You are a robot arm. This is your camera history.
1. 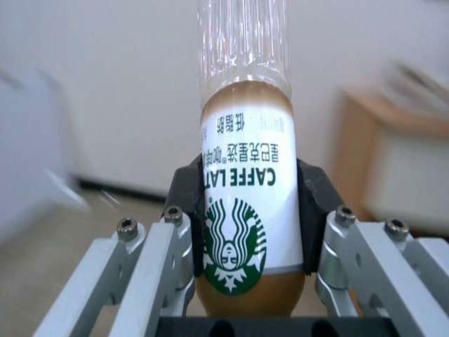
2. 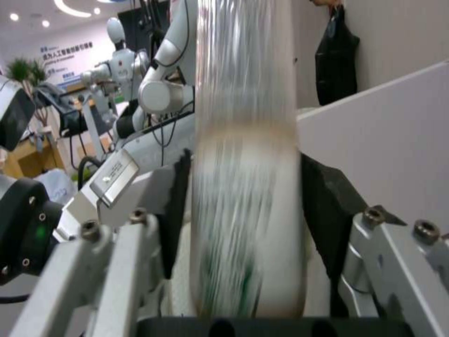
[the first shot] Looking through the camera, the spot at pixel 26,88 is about 915 mm away.
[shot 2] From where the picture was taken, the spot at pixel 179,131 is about 928 mm away.
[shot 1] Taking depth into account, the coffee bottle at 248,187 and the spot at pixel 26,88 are 1173 mm apart.
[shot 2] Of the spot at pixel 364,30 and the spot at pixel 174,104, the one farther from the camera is the spot at pixel 364,30.
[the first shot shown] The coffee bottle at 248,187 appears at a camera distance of 103 mm.
